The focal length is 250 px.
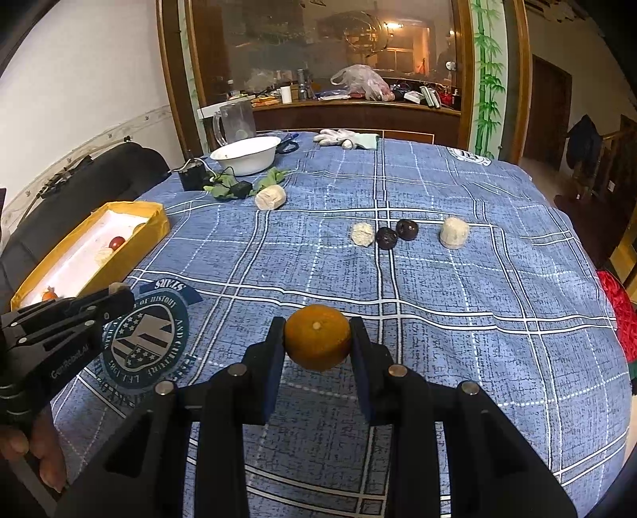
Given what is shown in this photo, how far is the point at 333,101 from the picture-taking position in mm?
780

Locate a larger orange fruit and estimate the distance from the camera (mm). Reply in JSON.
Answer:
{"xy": [317, 337], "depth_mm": 99}

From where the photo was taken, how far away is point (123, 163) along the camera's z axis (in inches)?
34.19

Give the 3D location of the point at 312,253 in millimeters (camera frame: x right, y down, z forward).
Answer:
(-3, -11, 265)

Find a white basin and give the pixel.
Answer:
(246, 154)

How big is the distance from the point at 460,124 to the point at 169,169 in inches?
57.26

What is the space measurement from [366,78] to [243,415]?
102.4cm

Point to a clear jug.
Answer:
(235, 121)

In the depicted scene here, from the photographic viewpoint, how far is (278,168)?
46.7cm

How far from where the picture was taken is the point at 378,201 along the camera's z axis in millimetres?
324

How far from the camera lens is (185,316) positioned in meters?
0.212

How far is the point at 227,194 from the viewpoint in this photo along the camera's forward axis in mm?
373

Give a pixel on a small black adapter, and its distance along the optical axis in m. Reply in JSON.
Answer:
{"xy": [241, 189], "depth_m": 0.367}

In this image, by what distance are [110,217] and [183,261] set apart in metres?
0.302

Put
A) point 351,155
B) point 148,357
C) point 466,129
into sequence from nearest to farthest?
point 148,357
point 351,155
point 466,129

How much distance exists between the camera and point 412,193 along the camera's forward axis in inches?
13.77

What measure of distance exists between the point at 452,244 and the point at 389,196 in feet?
0.402

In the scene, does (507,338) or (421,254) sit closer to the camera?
(507,338)

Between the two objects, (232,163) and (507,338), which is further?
(232,163)

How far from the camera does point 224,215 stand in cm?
32.8

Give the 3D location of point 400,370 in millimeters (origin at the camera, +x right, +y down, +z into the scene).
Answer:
(28, 36, 73)
